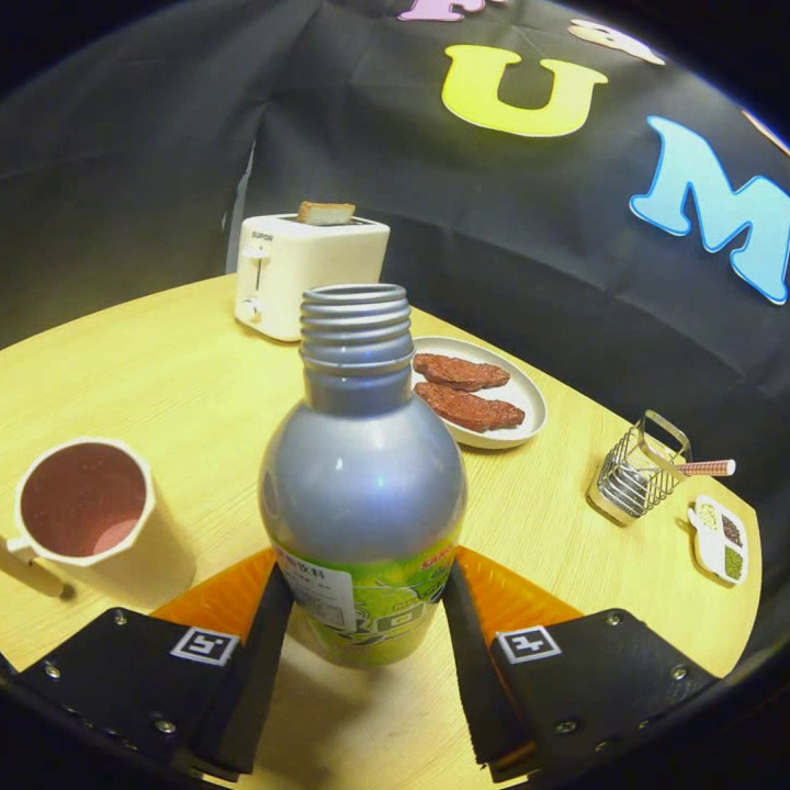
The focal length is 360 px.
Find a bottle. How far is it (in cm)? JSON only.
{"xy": [361, 464], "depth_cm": 8.1}
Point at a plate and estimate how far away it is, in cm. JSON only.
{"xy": [517, 391], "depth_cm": 39.7}
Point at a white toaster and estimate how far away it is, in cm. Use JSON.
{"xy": [297, 256], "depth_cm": 35.7}
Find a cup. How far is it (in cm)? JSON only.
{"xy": [92, 517], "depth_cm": 16.8}
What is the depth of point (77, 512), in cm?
15.3
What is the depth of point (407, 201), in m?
0.553
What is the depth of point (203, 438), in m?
0.284
